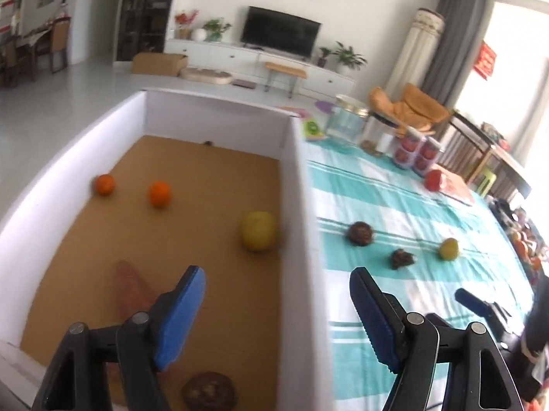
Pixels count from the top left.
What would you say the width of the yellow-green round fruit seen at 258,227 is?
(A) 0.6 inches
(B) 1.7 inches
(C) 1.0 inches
(B) 1.7 inches
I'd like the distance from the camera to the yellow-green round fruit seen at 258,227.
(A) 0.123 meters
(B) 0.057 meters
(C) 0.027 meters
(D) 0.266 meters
(D) 0.266 meters
